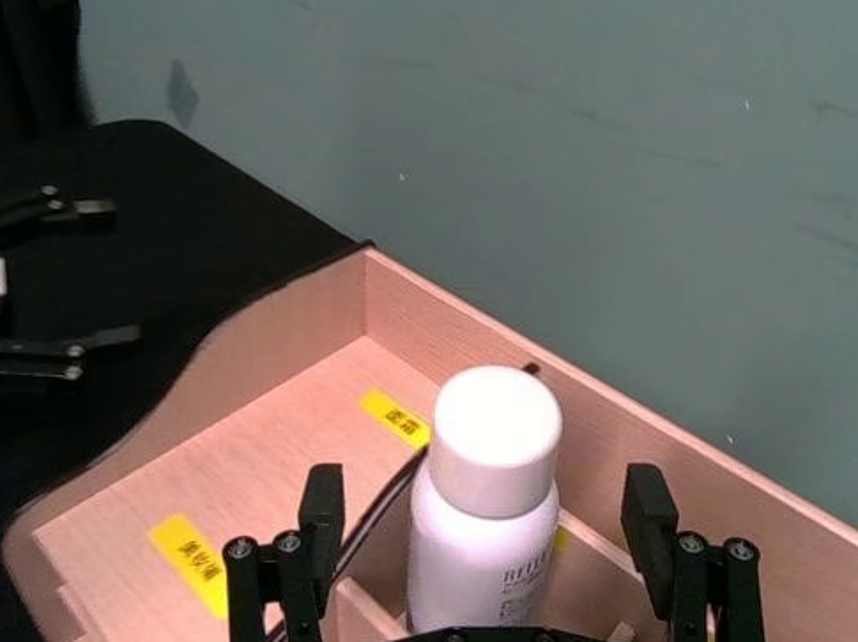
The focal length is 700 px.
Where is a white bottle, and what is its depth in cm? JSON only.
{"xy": [485, 494], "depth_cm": 18.1}
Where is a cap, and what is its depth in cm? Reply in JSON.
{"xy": [497, 420], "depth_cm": 18.4}
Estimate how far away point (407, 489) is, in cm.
24.2
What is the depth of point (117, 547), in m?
0.260
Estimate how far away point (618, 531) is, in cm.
29.5
